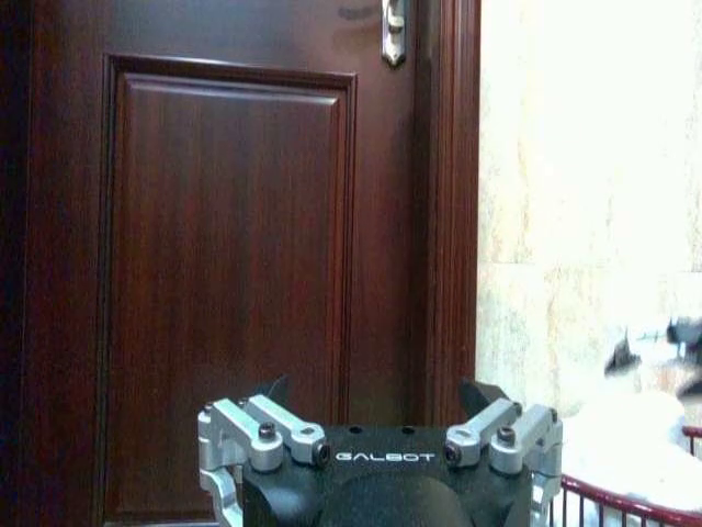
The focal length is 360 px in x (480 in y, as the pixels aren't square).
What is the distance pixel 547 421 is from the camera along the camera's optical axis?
14.6cm

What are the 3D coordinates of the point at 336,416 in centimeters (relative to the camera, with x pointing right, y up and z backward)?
(-4.1, -21.3, -67.2)

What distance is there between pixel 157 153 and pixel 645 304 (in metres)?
0.903

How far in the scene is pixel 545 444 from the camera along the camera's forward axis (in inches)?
5.77

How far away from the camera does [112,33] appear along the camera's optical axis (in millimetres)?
634

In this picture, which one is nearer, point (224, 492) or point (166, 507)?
point (224, 492)

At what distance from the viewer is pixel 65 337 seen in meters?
0.618

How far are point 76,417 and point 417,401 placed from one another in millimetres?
604

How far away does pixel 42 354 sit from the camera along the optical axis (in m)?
0.612

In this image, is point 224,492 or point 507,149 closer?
point 224,492

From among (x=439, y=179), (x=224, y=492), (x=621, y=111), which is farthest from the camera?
(x=621, y=111)

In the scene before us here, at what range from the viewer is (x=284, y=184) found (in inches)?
26.26

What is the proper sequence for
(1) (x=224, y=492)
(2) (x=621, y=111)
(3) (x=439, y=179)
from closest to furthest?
(1) (x=224, y=492)
(3) (x=439, y=179)
(2) (x=621, y=111)

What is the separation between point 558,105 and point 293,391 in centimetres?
61.4

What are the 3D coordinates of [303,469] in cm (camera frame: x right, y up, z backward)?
(-2.0, -5.5, -12.8)

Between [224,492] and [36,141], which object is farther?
[36,141]

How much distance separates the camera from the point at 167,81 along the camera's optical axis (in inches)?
25.39

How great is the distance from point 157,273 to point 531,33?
0.739m

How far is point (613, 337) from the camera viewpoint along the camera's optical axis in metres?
0.621

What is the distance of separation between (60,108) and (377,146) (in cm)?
56.9

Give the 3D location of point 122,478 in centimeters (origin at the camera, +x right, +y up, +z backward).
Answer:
(-42.5, -28.5, -63.2)

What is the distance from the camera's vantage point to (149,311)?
638 mm

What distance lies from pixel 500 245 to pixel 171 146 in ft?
1.973
